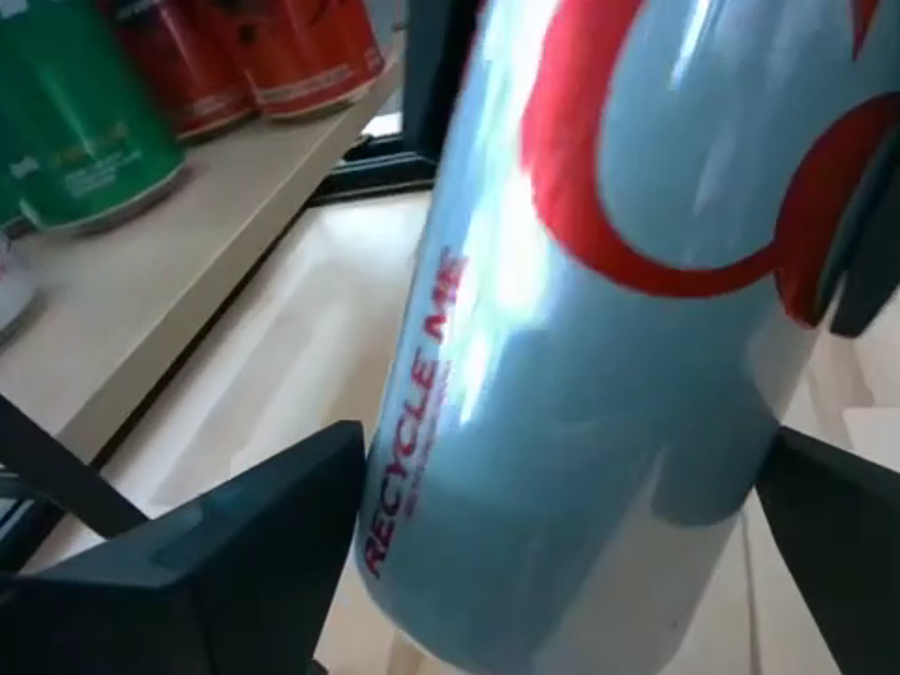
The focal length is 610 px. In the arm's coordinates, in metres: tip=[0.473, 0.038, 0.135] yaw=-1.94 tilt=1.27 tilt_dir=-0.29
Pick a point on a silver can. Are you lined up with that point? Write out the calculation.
Silver can: at (614, 319)
Where the gripper would land if lowered straight down: (562, 449)
Error right in the image ≈ 0.013 m
Error up in the image ≈ -0.016 m, after correcting for the viewing angle (in raw pixels, the point is above the landing spot)
Image right, in the arm's axes = (cos(yaw), sin(yaw)) = (cos(-1.94), sin(-1.94)) = (-0.361, -0.933)
Image up, in the arm's axes = (-sin(yaw), cos(yaw)) = (0.933, -0.361)
Move = error right × image right + error up × image up = 0.013 × (-0.361, -0.933) + (-0.016) × (0.933, -0.361) = (-0.020, -0.006) m
Goal = tip + move = (0.473, 0.038) + (-0.020, -0.006) = (0.453, 0.032) m
Distance to move = √((-0.020)² + (-0.006)²) = 0.021 m
Lined up (within 0.02 m)? 0.021 ≥ 0.02, so no
